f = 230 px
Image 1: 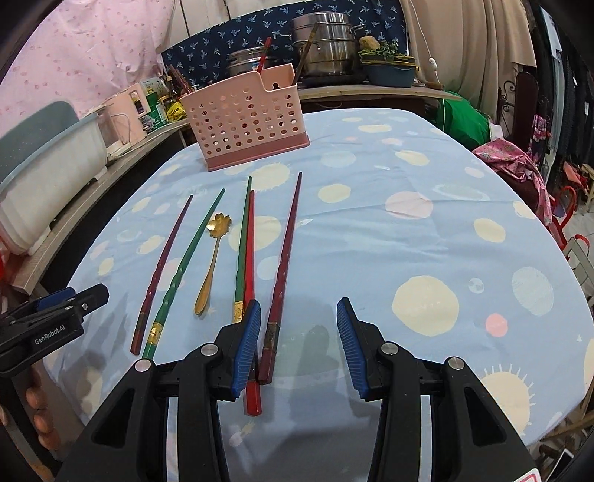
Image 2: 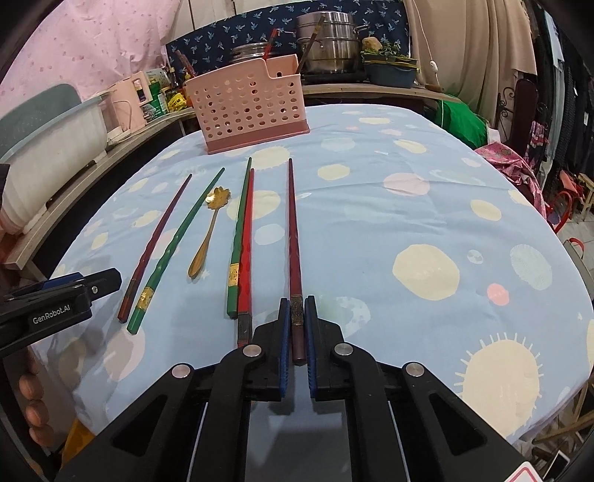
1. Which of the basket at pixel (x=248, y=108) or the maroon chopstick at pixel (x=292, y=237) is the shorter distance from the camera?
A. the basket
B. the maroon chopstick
B.
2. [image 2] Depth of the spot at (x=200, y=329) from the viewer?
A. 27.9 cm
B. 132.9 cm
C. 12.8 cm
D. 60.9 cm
C.
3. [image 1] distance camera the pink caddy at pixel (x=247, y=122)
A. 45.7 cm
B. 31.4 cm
B.
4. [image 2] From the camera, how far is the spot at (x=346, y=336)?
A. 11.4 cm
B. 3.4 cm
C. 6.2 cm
A.
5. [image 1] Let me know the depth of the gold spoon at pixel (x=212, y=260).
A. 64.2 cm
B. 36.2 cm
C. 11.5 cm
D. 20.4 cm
D.
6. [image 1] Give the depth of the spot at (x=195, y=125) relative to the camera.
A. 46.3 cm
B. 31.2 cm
B.
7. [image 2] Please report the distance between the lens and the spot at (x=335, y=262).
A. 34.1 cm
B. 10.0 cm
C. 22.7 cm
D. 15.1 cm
D.
